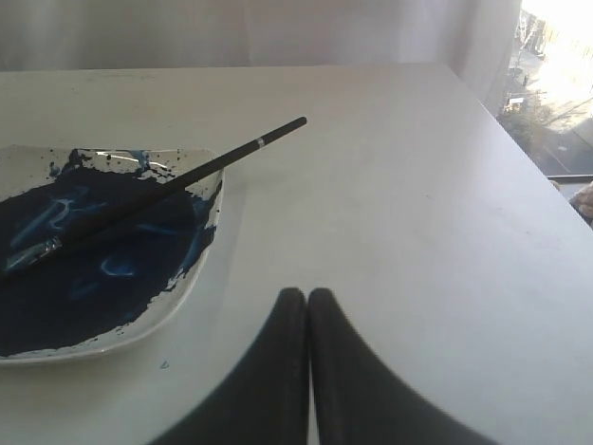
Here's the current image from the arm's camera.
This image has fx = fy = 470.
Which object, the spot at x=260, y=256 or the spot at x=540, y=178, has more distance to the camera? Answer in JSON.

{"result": "spot at x=540, y=178"}

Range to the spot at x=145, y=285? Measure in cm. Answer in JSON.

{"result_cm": 33.8}

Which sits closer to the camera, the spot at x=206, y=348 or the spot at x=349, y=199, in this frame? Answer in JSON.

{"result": "spot at x=206, y=348"}

